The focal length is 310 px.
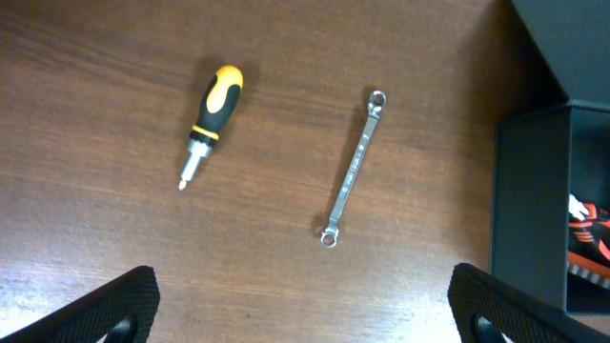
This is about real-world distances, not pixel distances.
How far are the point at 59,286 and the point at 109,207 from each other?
0.08 m

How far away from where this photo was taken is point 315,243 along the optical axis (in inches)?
12.14

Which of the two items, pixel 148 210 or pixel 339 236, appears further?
pixel 339 236

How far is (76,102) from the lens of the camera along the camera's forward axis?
10.94 inches

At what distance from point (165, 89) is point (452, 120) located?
0.979 ft

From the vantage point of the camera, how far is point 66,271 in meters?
0.27

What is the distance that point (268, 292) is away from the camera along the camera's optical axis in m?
0.30

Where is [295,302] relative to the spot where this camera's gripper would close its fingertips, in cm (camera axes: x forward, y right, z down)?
(20.7, -0.9, 9.4)

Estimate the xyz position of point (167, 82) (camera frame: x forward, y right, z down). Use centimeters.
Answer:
(29.2, -13.2, -8.5)

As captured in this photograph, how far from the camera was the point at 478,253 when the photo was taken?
0.34 metres

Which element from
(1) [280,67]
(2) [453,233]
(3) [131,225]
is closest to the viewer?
(3) [131,225]

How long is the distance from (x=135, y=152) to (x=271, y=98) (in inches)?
5.37

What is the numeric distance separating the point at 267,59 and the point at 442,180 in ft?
0.73

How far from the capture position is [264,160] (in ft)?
0.99

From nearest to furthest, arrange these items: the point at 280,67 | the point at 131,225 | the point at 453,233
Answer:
the point at 131,225
the point at 280,67
the point at 453,233

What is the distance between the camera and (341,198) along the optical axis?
1.014 feet

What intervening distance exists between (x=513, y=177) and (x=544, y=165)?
0.123 ft

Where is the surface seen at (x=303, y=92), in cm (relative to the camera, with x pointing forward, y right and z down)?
(31.3, -0.3, -8.0)

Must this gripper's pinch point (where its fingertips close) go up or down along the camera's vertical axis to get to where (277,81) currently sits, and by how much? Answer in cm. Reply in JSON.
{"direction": "up", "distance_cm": 12.4}

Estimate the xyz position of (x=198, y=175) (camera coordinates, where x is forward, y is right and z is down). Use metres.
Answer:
(0.293, -0.102, 0.003)

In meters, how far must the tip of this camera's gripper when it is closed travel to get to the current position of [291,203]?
0.21

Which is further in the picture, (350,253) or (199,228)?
(350,253)

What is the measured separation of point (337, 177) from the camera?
1.033 ft

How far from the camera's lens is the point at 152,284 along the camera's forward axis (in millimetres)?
93

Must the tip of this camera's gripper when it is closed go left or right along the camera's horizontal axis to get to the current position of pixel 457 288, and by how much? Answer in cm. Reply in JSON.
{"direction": "right", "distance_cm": 4.6}

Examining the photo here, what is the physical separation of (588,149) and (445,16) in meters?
0.23

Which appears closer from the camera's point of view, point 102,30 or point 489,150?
point 102,30
